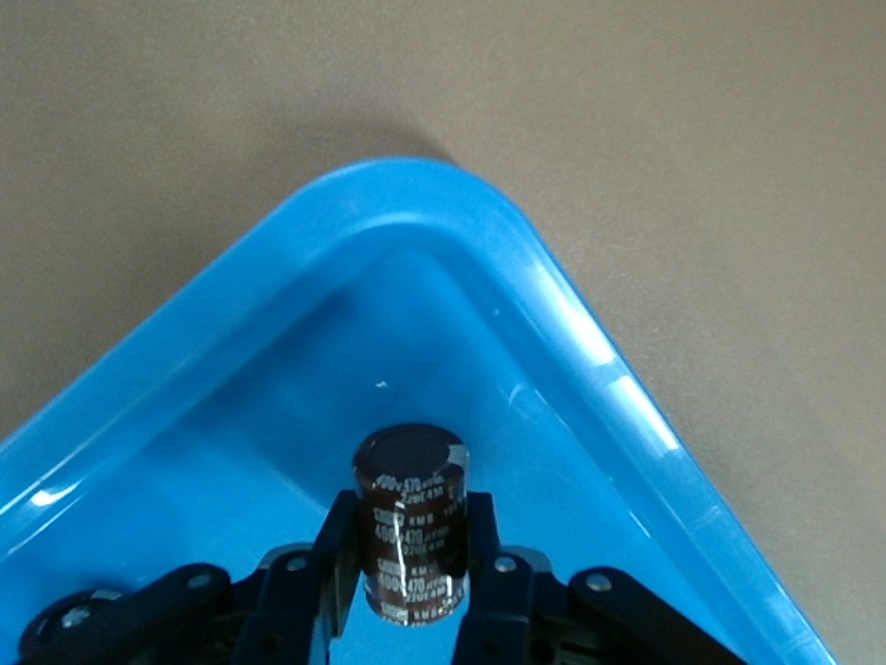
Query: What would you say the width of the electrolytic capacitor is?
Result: That'd be about 2.7 centimeters.
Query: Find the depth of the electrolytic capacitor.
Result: Looks like 13.2 centimeters.
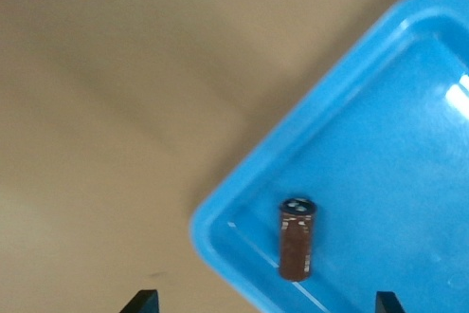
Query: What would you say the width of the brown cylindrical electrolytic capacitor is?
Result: That'd be about 2.4 centimeters.
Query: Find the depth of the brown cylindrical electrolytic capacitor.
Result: Looks like 27.7 centimeters.
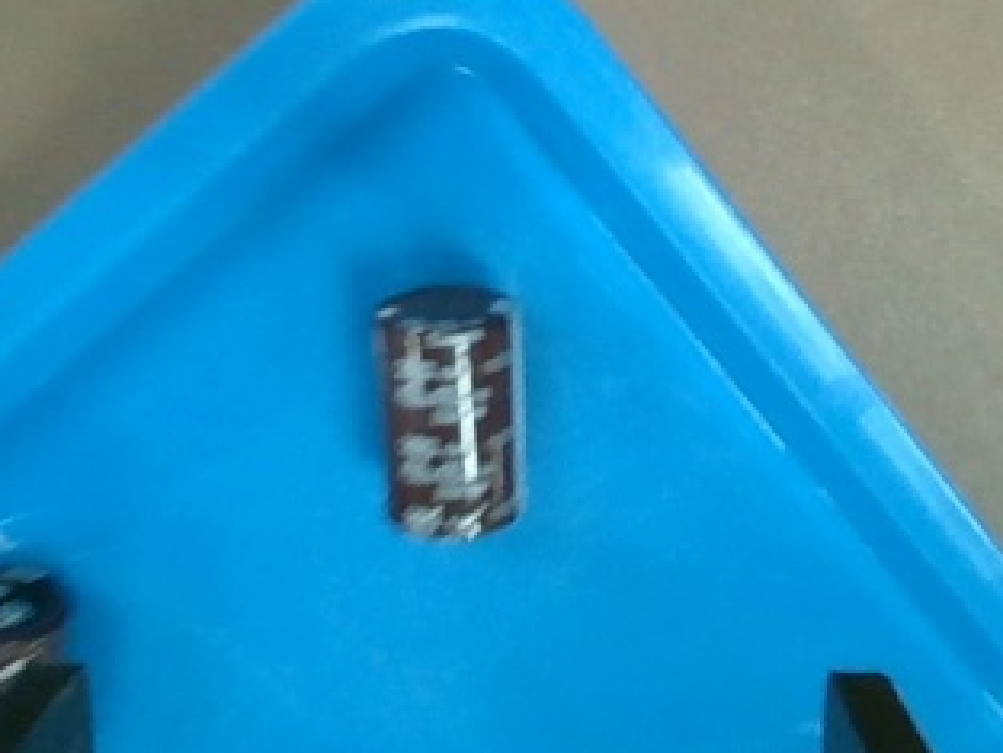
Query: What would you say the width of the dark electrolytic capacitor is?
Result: That'd be about 2.7 centimeters.
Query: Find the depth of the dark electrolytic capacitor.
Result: Looks like 25.1 centimeters.
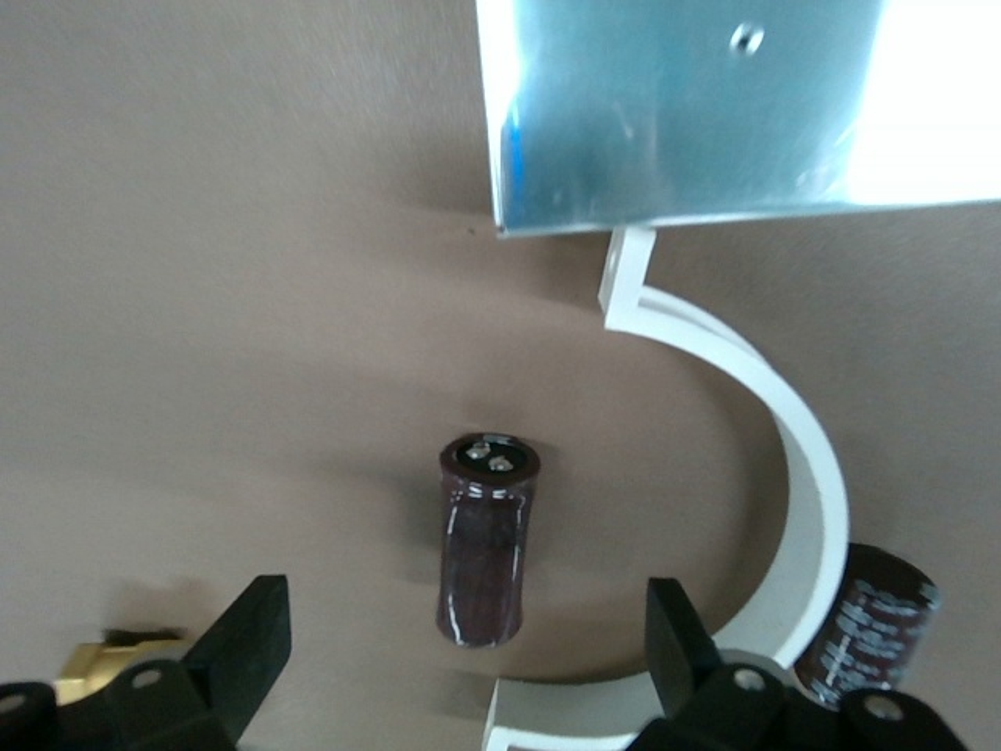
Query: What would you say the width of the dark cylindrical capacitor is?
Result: That'd be about 2.5 centimeters.
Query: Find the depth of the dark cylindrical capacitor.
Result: Looks like 17.6 centimeters.
